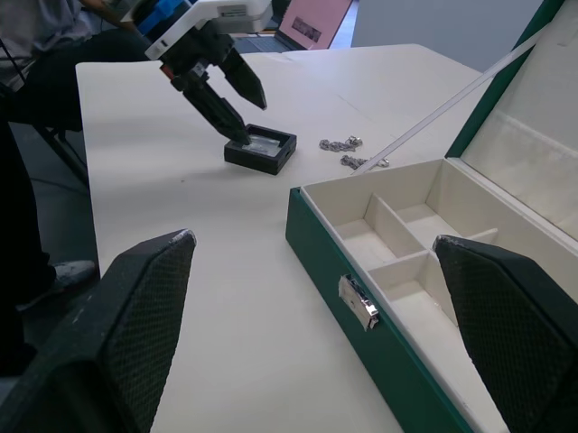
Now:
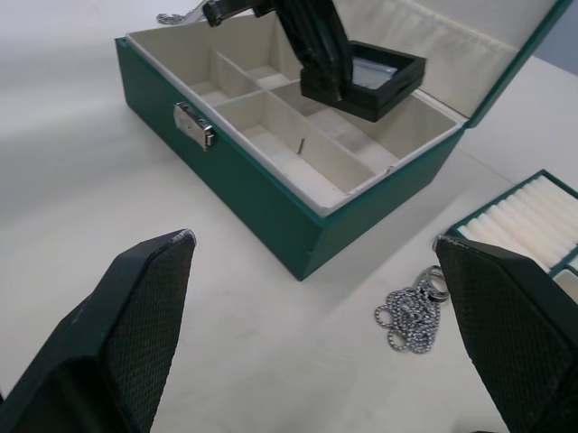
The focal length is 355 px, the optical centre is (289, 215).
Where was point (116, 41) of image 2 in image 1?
[291, 191]
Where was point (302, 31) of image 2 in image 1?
moved
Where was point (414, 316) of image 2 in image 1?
out of view
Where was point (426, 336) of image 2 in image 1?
out of view
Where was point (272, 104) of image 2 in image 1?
[433, 264]
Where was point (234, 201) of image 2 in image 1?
[386, 388]
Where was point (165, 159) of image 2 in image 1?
[316, 311]
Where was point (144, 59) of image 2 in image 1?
[314, 213]
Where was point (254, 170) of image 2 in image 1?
[421, 376]
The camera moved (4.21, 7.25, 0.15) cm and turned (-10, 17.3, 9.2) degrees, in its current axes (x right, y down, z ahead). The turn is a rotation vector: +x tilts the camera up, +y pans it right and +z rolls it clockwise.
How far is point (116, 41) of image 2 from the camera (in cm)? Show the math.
Match in image 1: (291, 191)
Lens distortion: small
Without the rotation = (291, 191) rotated by (10, -17.3, -9.2) degrees = (170, 134)
Parallax in y = 134 - 41 = 93 px
Pixels from centre = 134 - 215 = -81 px
Depth = (focal length * move down - pixels from centre * move ahead) / parallax = (355 * 7.25 - (-81) * 0.15) / 93 = (2573.75 - (-12.15)) / 93 = 2585.9 / 93 = 27.8 cm
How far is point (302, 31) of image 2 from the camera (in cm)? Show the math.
Match in image 1: it moved, so can't triangulate
Depth by eye ~ 22.2 cm
